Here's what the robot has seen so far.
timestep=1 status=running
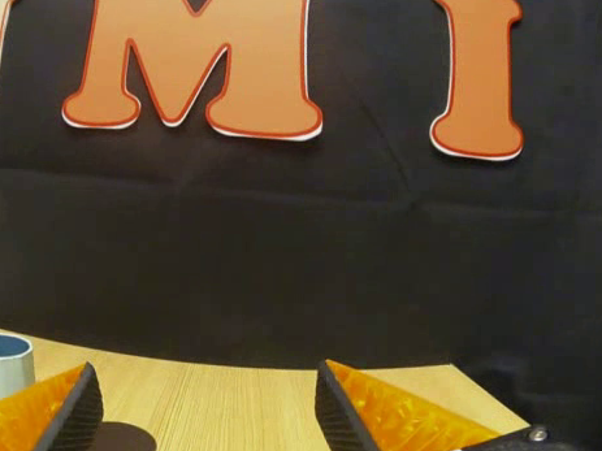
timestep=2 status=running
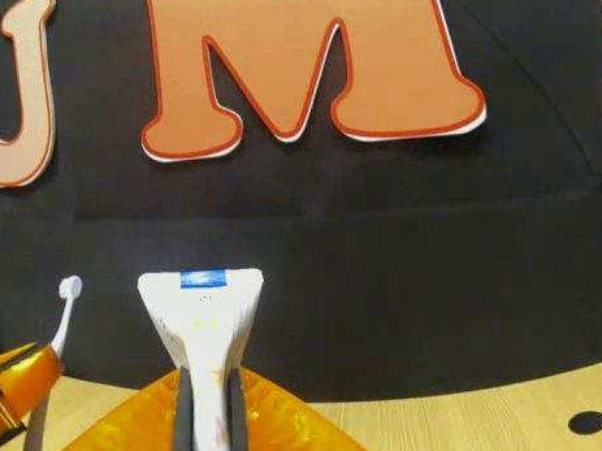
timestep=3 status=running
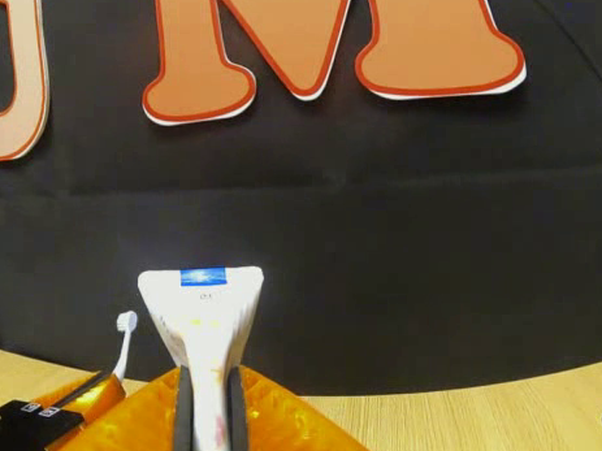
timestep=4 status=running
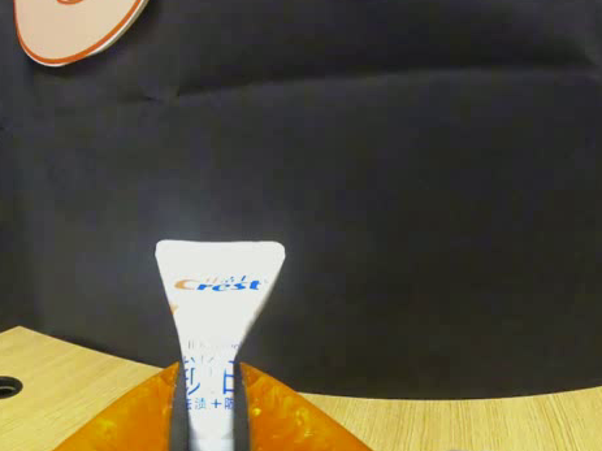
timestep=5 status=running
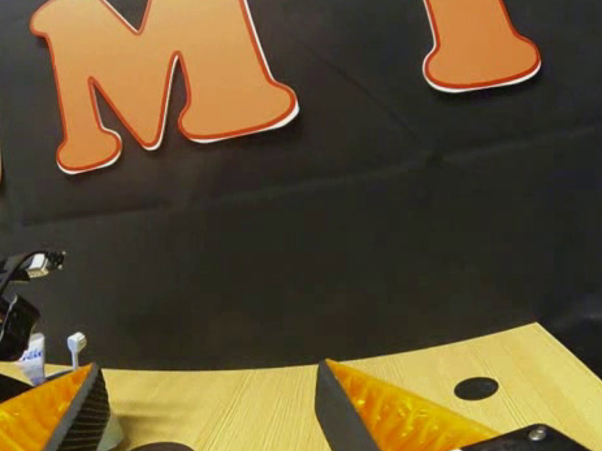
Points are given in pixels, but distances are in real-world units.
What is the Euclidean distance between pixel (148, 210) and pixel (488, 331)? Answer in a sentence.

The distance of pixel (148, 210) from pixel (488, 331) is about 0.479 m.

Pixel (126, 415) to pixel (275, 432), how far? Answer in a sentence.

distance from pixel (126, 415) to pixel (275, 432) is roughly 0.198 m

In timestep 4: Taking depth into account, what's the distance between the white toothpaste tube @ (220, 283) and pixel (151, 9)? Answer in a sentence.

The real-world distance between the white toothpaste tube @ (220, 283) and pixel (151, 9) is approximately 0.293 m.

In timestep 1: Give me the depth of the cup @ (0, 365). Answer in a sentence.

The depth at the cup @ (0, 365) is 0.285 m.

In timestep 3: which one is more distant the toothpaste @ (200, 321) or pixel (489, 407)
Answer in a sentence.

Comparing pixel (489, 407) and the toothpaste @ (200, 321), the more distant object is pixel (489, 407).

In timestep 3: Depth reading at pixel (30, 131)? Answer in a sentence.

The depth of pixel (30, 131) is 0.398 m.

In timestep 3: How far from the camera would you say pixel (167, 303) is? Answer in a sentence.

The camera is separated from pixel (167, 303) by 0.149 m.

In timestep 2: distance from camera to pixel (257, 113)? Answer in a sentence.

The picture puts pixel (257, 113) at a depth of 0.381 m.

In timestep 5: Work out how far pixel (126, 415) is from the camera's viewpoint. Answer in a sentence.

Pixel (126, 415) sits 0.446 m from the camera.

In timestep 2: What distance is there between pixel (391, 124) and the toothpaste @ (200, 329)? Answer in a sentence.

The distance separating pixel (391, 124) and the toothpaste @ (200, 329) is roughly 0.287 m.

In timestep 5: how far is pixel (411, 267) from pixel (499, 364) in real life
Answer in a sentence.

A straight line from pixel (499, 364) to pixel (411, 267) would be 0.181 m long.

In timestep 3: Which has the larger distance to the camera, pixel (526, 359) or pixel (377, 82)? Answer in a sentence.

Out of pixel (526, 359) and pixel (377, 82), the one further from the camera is pixel (526, 359).

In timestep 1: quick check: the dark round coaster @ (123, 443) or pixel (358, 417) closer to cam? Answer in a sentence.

Comparing the dark round coaster @ (123, 443) and pixel (358, 417), the smaller distance from the camera belongs to pixel (358, 417).

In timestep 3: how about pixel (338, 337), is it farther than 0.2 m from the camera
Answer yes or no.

Yes

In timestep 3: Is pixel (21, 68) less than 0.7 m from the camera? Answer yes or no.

Yes

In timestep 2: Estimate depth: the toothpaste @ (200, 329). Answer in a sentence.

The depth of the toothpaste @ (200, 329) is 0.142 m.

